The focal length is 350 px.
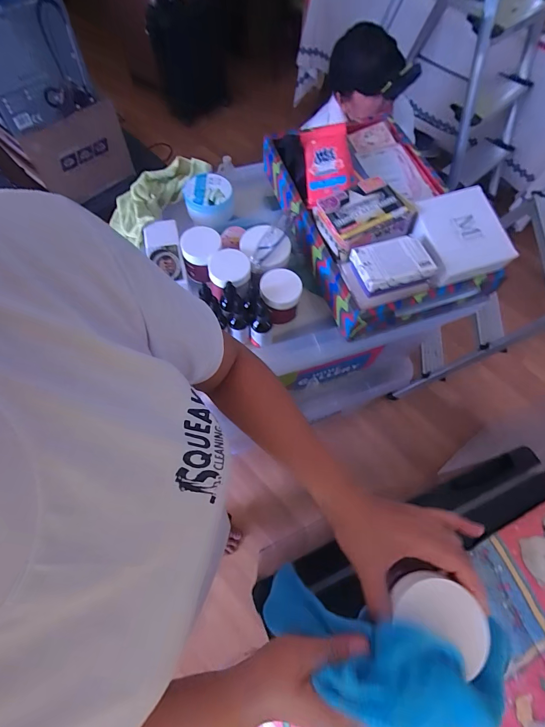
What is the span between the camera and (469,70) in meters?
1.320

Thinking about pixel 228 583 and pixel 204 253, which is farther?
pixel 228 583

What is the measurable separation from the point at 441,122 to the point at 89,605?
2.224 meters

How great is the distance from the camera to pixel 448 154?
2024 millimetres

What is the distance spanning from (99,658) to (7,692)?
45 millimetres

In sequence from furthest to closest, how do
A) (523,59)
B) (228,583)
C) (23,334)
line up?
(523,59)
(228,583)
(23,334)

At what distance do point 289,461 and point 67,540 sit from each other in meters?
0.240

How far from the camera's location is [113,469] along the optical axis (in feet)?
0.685

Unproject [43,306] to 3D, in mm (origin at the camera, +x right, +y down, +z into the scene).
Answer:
(-115, -29, 177)

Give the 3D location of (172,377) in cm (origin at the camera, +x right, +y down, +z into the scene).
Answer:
(-7.1, 1.0, 25.0)

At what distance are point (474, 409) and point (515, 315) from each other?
77.7cm

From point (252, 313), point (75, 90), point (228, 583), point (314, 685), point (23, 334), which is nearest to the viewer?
point (23, 334)

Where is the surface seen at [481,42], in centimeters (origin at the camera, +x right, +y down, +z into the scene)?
(67.5, -103.2, 113.5)

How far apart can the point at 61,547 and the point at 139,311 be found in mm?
141

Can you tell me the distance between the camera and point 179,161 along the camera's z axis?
76.7cm

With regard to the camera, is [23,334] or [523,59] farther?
[523,59]

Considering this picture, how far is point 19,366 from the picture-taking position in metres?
0.171

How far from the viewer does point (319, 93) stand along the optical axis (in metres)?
2.091

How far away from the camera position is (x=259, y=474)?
4.330 feet

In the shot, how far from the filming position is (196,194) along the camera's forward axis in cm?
73.5

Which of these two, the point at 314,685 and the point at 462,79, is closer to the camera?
the point at 314,685

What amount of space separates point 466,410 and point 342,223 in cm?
114.6

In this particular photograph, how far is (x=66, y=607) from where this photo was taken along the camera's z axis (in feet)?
0.600
